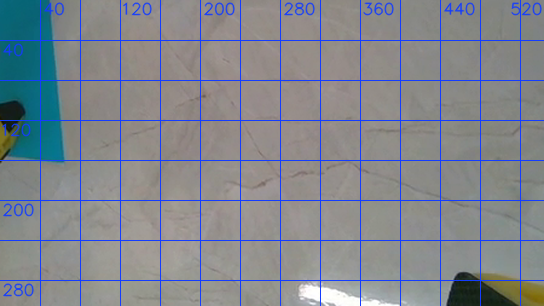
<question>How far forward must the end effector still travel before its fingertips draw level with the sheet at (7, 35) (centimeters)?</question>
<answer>About 31.6 cm.</answer>
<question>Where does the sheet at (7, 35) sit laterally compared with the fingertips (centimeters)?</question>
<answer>Roughly 17.0 cm to the left.</answer>
